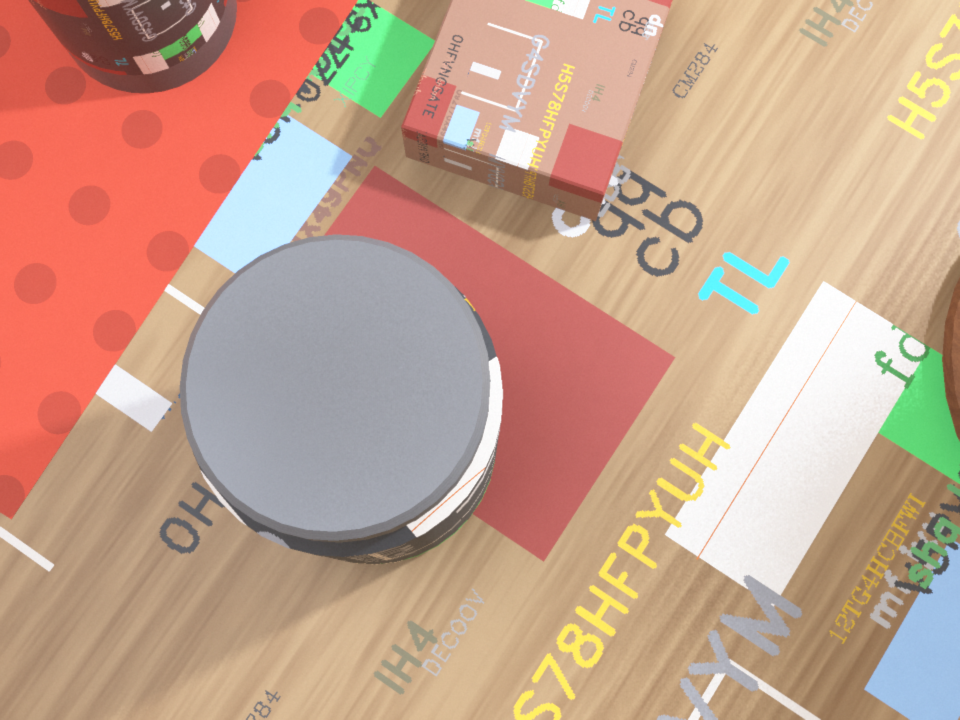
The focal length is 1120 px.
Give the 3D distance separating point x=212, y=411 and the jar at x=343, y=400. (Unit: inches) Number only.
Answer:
1.2
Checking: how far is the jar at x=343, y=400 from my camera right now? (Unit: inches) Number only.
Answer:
10.6
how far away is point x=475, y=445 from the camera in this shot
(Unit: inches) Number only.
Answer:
10.6
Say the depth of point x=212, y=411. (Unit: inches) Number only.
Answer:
10.6
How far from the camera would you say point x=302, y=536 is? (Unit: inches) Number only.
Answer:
10.4
